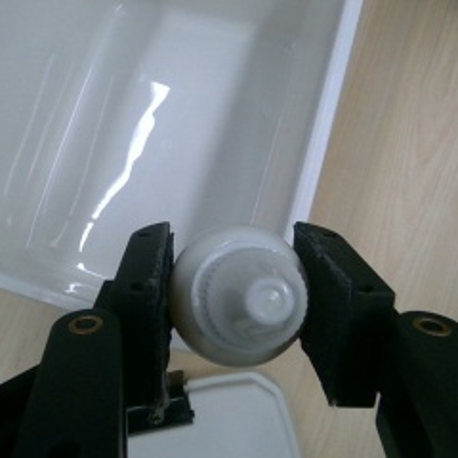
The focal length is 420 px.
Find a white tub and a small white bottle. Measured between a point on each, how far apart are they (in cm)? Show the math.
White tub: at (96, 119), depth ≈ 30.8 cm
Small white bottle: at (237, 291), depth ≈ 8.2 cm
Difference in the image plane ≈ 12.5 cm
Depth difference = 30.8 − 8.2 = 22.6 cm
Straight-line distance = √(difference in the image plane² + depth difference²) = √(12.5² + 22.6²) = 25.8 cm
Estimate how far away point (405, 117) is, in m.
0.30
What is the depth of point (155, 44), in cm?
31.8
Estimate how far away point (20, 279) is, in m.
0.16
